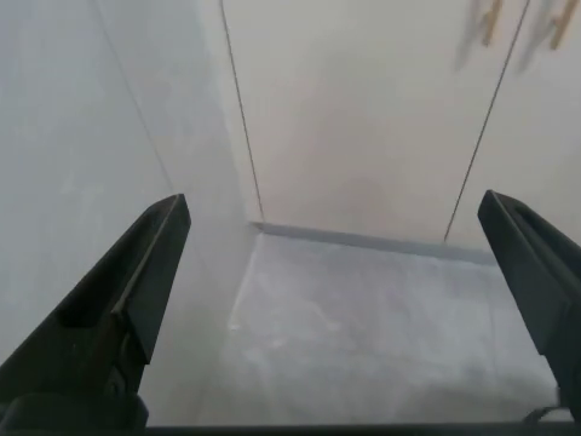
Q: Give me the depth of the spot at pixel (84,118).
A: I'd estimate 15.1 inches.
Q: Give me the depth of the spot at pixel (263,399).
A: I'd estimate 28.6 inches.
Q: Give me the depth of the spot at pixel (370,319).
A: I'd estimate 32.4 inches.
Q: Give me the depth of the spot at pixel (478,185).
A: I'd estimate 26.1 inches.
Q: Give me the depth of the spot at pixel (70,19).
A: I'd estimate 13.8 inches.
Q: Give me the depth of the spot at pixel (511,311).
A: I'd estimate 32.2 inches.
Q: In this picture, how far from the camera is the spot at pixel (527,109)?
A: Maybe 21.3 inches.
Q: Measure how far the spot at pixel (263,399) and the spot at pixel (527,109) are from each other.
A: ~25.5 inches
